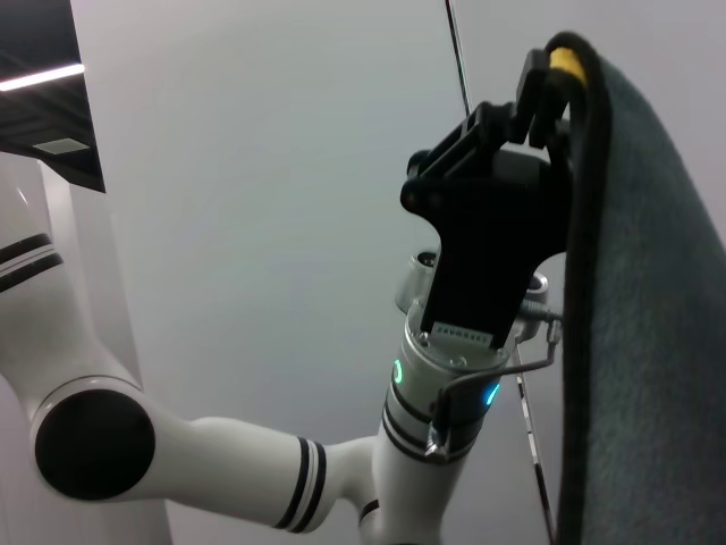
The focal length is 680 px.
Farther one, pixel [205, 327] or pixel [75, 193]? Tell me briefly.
Checking pixel [205, 327] against pixel [75, 193], the farther from the camera turns out to be pixel [75, 193].

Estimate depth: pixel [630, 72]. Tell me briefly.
The depth of pixel [630, 72] is 641 mm.

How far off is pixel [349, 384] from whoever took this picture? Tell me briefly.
The distance between the lens and pixel [349, 384] is 676 mm.

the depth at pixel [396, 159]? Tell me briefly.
Relative to the camera, pixel [396, 159] sits at a depth of 666 mm.

